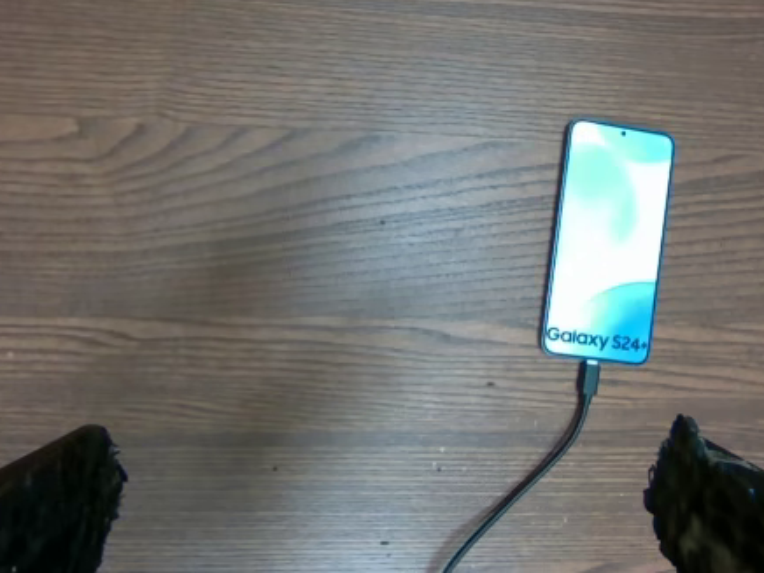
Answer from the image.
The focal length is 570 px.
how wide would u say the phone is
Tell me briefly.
Approximately 7.6 centimetres.
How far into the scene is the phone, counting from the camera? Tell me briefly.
It's roughly 38.3 centimetres from the lens.
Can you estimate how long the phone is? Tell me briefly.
15.7 centimetres.
